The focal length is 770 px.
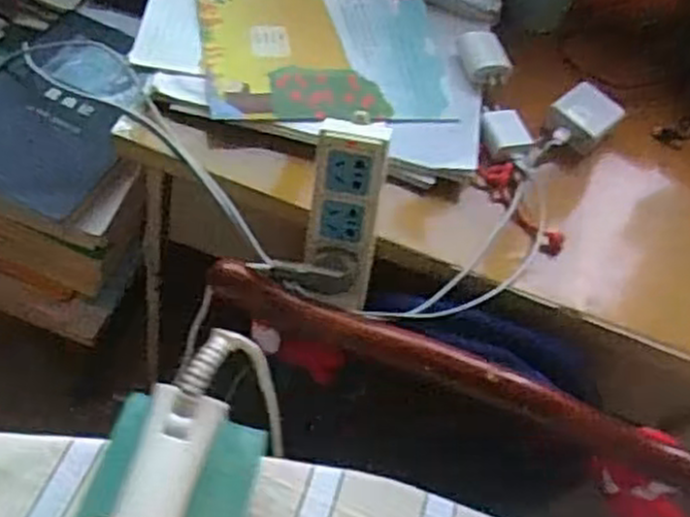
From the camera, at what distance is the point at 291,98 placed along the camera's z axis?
2.165 feet

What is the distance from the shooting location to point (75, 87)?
28.96 inches

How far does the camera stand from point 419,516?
0.541 meters

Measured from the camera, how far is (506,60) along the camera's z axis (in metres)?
0.727

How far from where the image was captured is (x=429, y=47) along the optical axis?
2.413 feet

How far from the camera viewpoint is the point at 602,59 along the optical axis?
2.609 ft

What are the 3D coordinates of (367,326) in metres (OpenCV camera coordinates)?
(0.016, 0.051, 0.583)

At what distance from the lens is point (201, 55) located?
26.24 inches

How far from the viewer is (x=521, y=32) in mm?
774

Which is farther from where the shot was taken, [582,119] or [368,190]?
[582,119]

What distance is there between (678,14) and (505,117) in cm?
24.8

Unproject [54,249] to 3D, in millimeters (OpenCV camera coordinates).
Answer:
(-283, -8, 729)

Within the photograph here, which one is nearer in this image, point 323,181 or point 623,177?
point 323,181

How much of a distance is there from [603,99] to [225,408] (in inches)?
19.63

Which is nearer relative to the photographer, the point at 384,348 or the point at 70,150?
the point at 384,348

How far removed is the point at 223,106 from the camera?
641 mm

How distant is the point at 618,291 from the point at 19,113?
587 mm

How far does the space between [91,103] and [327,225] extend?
29.9 cm

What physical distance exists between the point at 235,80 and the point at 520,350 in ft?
1.104

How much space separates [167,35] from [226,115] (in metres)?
0.104

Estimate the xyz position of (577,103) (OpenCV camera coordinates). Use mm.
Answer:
(219, -146, 734)

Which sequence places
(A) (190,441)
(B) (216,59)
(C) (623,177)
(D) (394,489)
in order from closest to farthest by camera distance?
(A) (190,441), (D) (394,489), (B) (216,59), (C) (623,177)

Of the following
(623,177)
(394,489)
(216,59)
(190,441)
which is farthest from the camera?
(623,177)
